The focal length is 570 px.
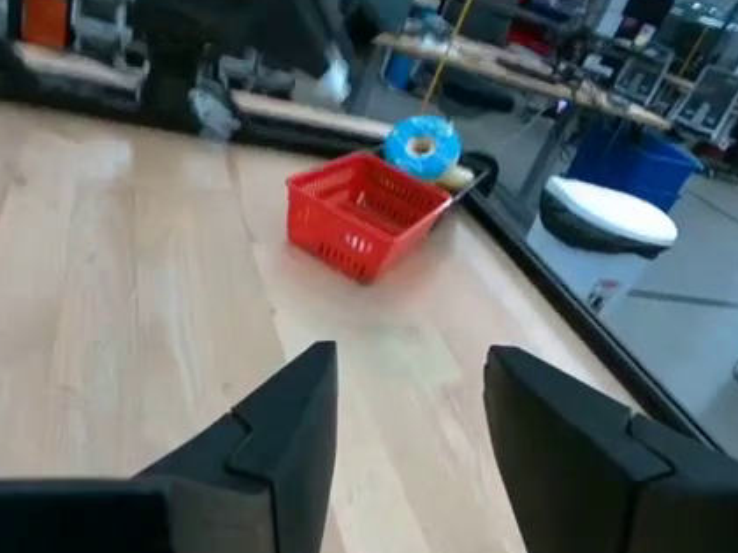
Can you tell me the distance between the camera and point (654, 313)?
2.836m

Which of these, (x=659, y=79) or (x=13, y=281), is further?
(x=659, y=79)

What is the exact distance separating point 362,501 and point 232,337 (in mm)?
142

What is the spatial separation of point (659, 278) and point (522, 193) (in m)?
0.872

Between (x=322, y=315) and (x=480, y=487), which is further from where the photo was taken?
(x=322, y=315)

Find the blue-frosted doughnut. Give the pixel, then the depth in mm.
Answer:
(420, 146), 631 mm

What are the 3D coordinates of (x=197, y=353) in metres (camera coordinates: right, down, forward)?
(-0.110, 0.049, 0.362)

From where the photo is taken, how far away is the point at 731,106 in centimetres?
469.6

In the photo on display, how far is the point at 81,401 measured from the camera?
30.3cm

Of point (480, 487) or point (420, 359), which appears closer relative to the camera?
point (480, 487)

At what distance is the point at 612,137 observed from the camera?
2954 mm

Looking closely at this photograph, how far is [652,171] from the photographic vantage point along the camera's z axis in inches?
115.89

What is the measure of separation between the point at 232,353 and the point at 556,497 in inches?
12.54

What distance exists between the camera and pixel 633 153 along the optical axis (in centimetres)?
290.3

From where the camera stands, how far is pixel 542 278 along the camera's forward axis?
60.1 centimetres

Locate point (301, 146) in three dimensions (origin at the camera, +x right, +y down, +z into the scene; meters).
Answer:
(-0.083, -0.159, 0.687)

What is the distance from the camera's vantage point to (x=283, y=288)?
1.484 ft

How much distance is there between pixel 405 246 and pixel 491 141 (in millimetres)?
3146
